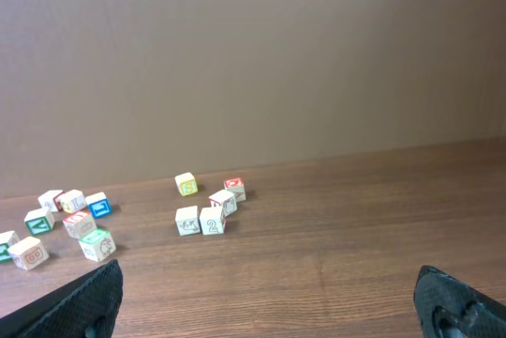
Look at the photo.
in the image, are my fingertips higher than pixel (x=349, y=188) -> No.
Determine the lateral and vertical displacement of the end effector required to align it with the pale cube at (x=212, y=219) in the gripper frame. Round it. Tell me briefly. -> Shift 8 centimeters left and 17 centimeters down.
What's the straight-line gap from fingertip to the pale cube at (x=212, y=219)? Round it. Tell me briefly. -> My estimate: 35 centimeters.
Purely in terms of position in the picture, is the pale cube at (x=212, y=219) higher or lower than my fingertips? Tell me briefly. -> The pale cube at (x=212, y=219) is higher in the picture.
